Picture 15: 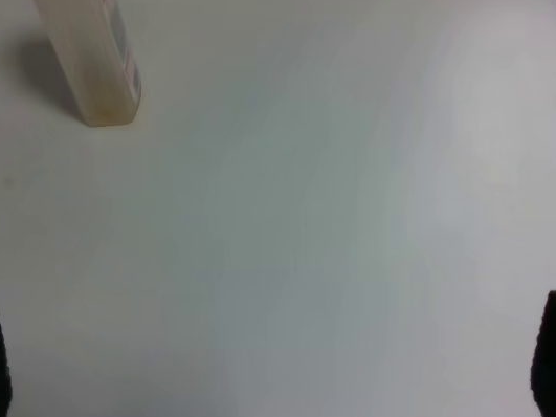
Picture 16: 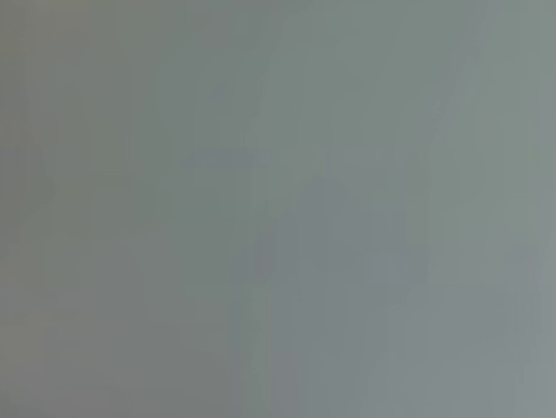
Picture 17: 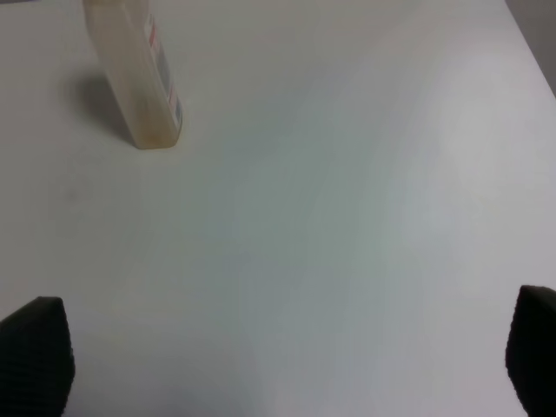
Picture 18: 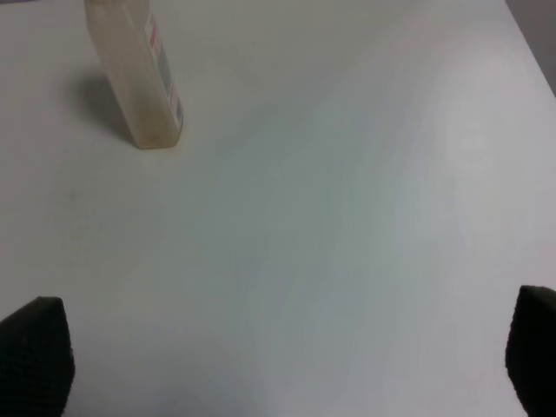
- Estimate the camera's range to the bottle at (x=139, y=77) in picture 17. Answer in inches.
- 17.3 inches.
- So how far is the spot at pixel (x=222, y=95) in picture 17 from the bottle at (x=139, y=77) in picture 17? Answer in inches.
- 5.4 inches.
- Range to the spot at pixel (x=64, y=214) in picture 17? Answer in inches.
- 18.7 inches.
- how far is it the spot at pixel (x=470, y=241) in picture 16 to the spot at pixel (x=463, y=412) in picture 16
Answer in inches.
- 2.4 inches.
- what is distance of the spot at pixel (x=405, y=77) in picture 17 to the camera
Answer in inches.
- 22.4 inches.
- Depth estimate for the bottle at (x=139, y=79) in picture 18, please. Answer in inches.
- 17.4 inches.
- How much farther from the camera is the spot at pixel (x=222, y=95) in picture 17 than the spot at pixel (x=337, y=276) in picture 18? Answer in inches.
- 5.6 inches.
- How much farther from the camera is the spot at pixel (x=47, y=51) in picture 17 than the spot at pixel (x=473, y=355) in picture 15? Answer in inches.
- 9.3 inches.
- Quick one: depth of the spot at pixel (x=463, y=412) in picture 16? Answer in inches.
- 15.6 inches.
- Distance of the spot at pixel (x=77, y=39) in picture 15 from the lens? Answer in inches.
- 17.1 inches.
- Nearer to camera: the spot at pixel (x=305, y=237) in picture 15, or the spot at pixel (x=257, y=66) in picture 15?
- The spot at pixel (x=305, y=237) in picture 15.
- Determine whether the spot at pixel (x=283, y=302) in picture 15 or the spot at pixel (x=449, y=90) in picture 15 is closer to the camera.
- The spot at pixel (x=283, y=302) in picture 15.
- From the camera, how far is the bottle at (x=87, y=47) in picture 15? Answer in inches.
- 17.3 inches.
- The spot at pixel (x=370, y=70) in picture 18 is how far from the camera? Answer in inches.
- 22.8 inches.
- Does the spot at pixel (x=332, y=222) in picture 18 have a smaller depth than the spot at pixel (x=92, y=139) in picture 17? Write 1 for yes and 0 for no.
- 1
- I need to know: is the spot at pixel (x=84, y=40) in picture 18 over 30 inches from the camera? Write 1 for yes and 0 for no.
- 0
